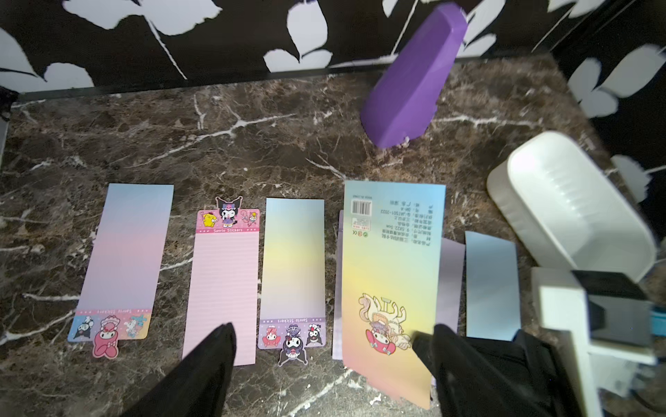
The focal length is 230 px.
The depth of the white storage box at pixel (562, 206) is 451 millimetres.
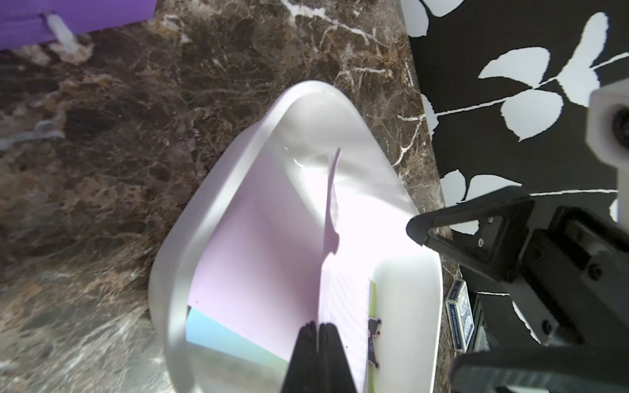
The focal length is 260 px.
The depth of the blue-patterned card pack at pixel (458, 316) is 458 millimetres.
